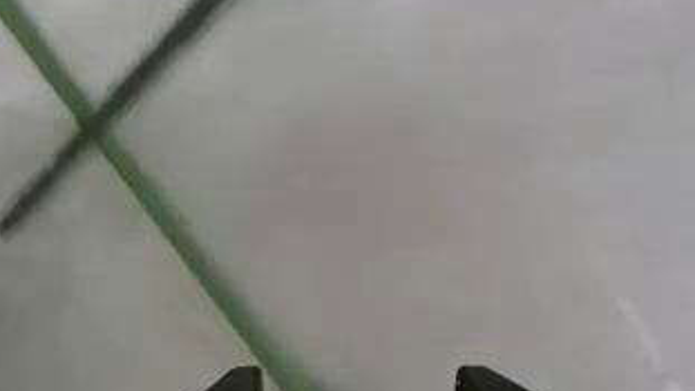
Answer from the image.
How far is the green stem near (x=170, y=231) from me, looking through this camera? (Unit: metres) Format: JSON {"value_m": 0.181}
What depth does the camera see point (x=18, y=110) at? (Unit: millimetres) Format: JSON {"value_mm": 169}
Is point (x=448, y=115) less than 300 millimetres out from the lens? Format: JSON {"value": true}
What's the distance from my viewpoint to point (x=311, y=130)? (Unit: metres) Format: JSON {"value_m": 0.180}
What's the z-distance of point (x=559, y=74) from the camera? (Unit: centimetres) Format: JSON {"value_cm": 18.6}
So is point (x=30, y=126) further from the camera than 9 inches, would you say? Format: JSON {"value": false}
